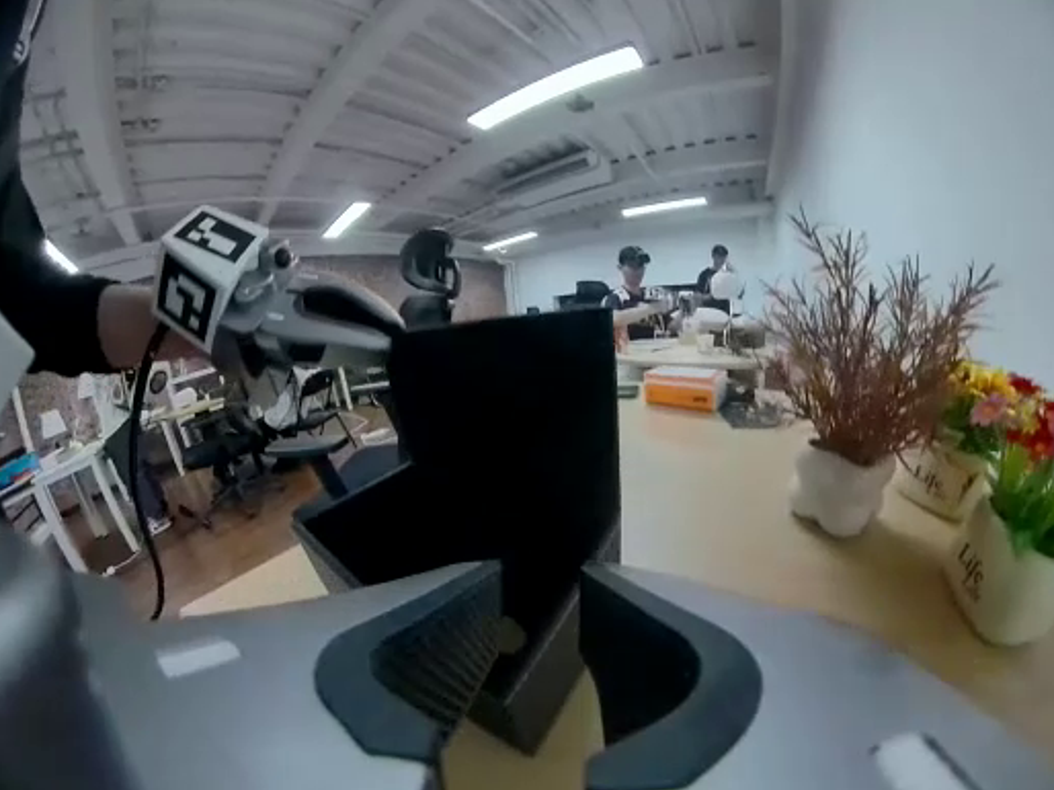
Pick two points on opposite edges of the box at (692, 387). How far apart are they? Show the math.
Physical size ≈ 17.3 cm
Edges: (644, 382), (725, 392)
Size in pixels = sqrt((725 - 644)^2 + (392 - 382)^2) = 82 px
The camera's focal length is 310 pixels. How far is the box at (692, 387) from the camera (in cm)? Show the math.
Distance from the camera = focal length * physical size / size in pixels = 310 * 17.3 / 82 = 65.4 cm
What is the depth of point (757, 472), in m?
0.362
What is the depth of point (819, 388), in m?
0.239
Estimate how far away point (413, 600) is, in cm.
6.5
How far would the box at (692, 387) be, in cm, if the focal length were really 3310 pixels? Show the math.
Distance from the camera = focal length * physical size / size in pixels = 3310 * 17.3 / 82 = 698.3 cm
